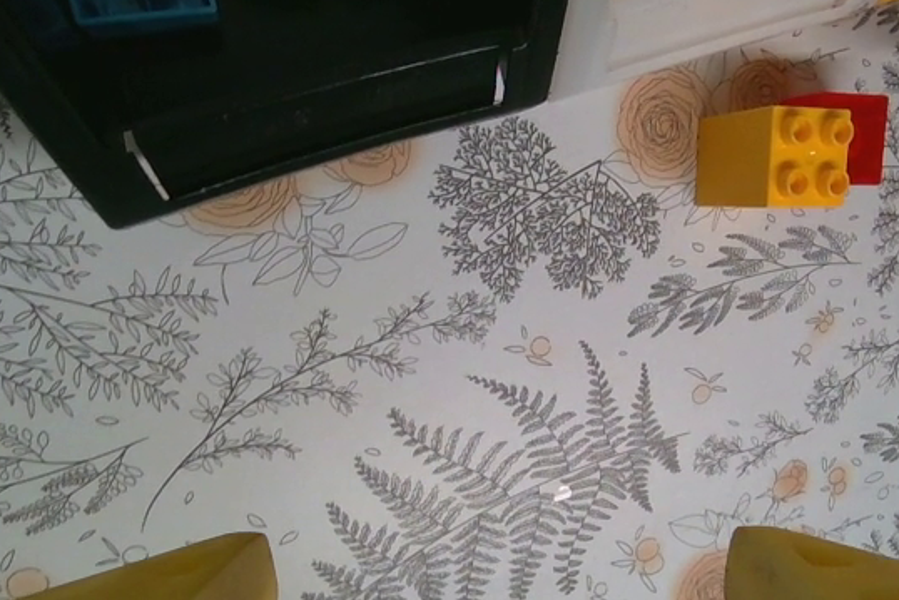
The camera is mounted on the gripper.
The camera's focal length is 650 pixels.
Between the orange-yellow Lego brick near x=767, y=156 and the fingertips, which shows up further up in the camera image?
The orange-yellow Lego brick near x=767, y=156.
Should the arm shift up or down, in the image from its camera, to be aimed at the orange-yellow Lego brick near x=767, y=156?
Up.
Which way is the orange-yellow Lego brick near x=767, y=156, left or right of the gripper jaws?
Right.
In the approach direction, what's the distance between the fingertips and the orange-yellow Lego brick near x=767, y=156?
13.7 cm.
